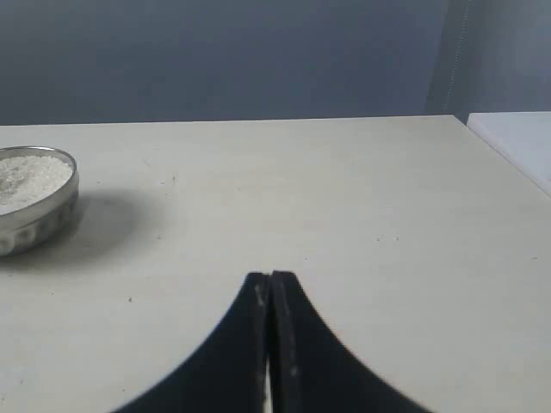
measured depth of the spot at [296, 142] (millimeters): 622
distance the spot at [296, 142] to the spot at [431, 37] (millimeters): 508
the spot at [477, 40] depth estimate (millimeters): 972
